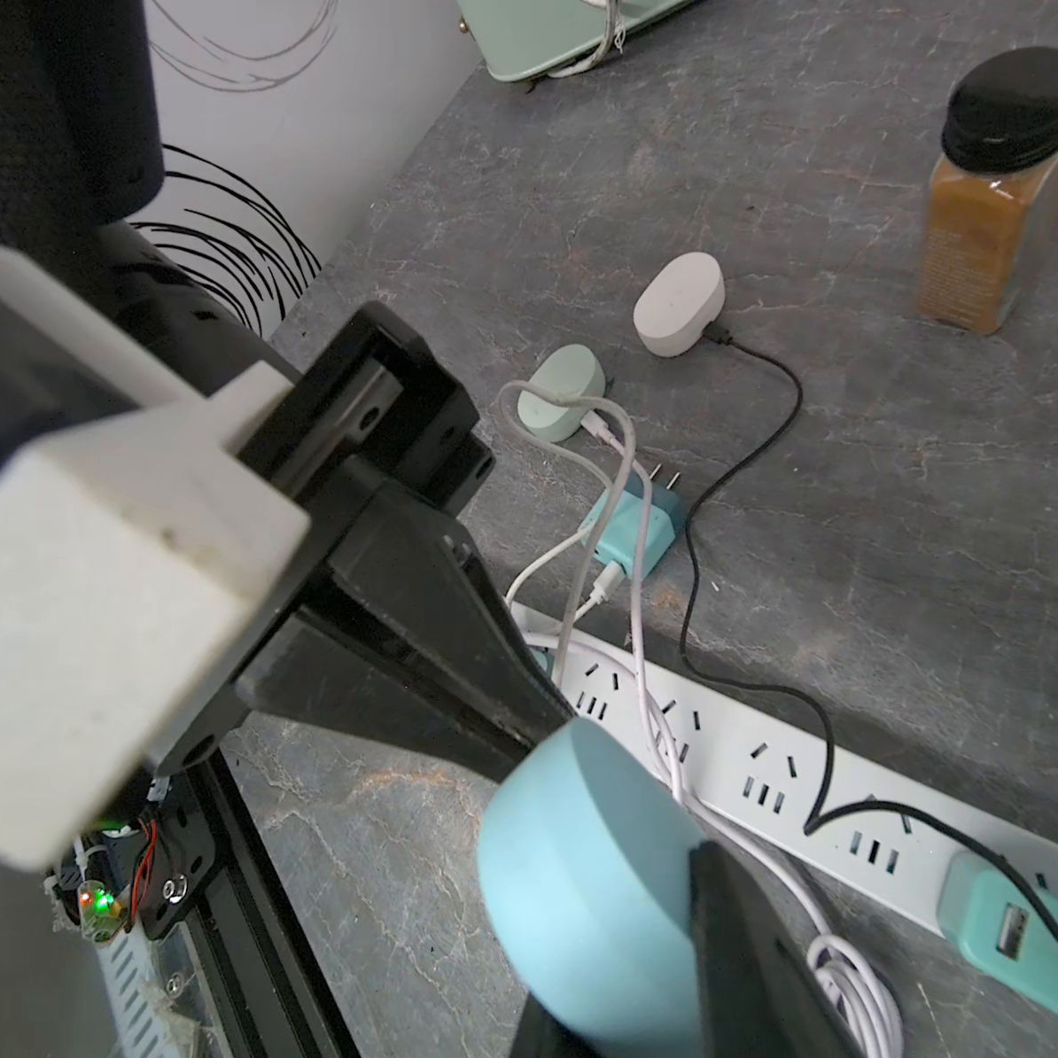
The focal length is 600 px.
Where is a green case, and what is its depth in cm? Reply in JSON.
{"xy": [572, 373], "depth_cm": 38.6}
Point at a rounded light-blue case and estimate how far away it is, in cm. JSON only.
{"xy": [592, 874], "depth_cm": 6.8}
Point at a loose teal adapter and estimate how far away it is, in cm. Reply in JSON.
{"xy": [624, 538], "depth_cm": 32.4}
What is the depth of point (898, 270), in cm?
37.4
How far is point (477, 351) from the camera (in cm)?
43.1
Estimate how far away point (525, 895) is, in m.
0.068
